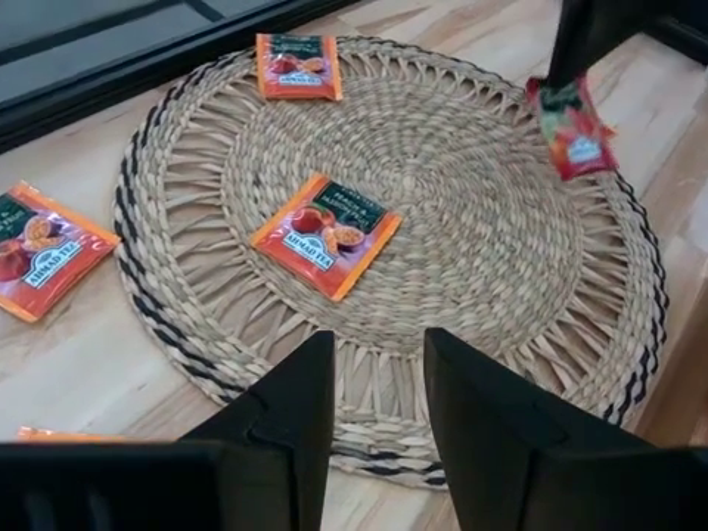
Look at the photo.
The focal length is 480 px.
Which object has the greater depth, pixel column 3, row 239 or pixel column 18, row 422? Answer: Pixel column 3, row 239.
What's the depth to the mat seen at column 325, row 233? Measure in mm. No need to be exact. Answer: 290 millimetres.
What's the camera depth reading for pixel column 36, row 68? Measure in mm. No need to be exact. Answer: 319 millimetres.
Which is at less depth: pixel column 689, row 241 or pixel column 577, row 334? Answer: Pixel column 577, row 334.
What's the camera's distance to pixel column 403, row 424? Measure in mm. No need to be exact. Answer: 237 millimetres.
What distance separates pixel column 127, row 160 from the camera? Measure in mm. No need to be exact. Answer: 301 millimetres.
